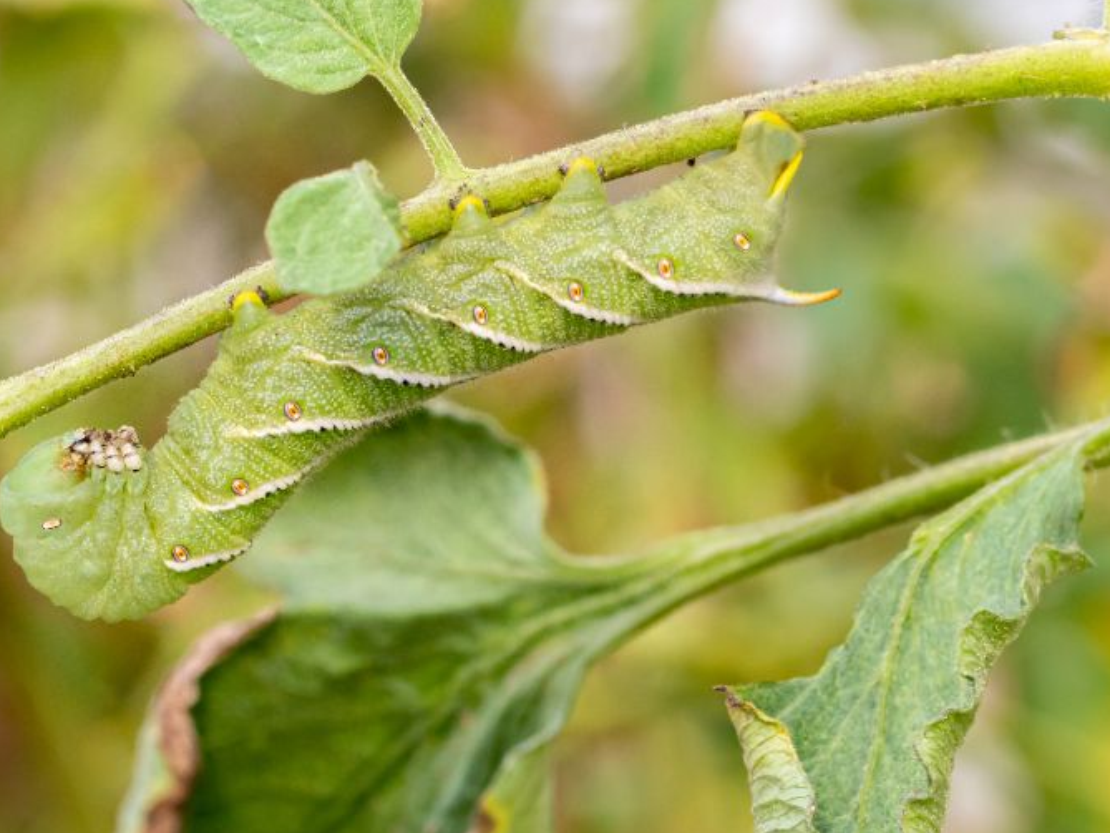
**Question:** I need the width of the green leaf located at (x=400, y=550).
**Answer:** Something like 1.8 centimetres.

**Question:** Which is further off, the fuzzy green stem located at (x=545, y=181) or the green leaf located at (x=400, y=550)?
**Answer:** The green leaf, it's more distant.

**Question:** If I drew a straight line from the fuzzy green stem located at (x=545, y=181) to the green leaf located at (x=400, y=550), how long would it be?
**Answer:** Looks like 6.5 centimetres.

